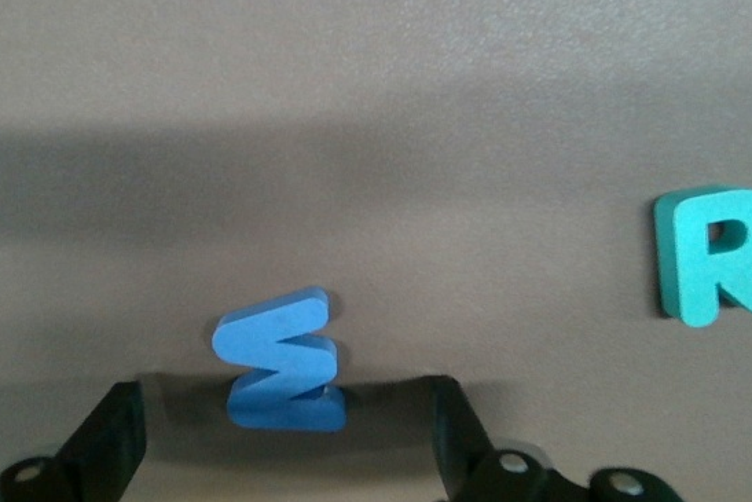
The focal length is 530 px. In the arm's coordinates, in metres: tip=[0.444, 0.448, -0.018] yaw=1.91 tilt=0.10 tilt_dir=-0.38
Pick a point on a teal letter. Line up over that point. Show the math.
Teal letter: at (703, 270)
Spot straight below the gripper: (288, 391)
Offset right in the picture ~ 0.106 m
Offset up in the picture ~ 0.045 m
Picture right, in the arm's axes = (cos(yaw), sin(yaw)) = (cos(1.91), sin(1.91)) = (-0.333, 0.943)
Picture up, in the arm's axes = (-sin(yaw), cos(yaw)) = (-0.943, -0.333)
Move = offset right * picture right + offset up * picture up = 0.106 * (-0.333, 0.943) + 0.045 * (-0.943, -0.333) = (-0.078, 0.085) m
Target = tip + move = (0.444, 0.448) + (-0.078, 0.085) = (0.366, 0.533) m
Length of the move = sqrt((-0.078)**2 + 0.085**2) = 0.115 m
Already lined up (within 0.02 m)? 0.115 >= 0.02, so no
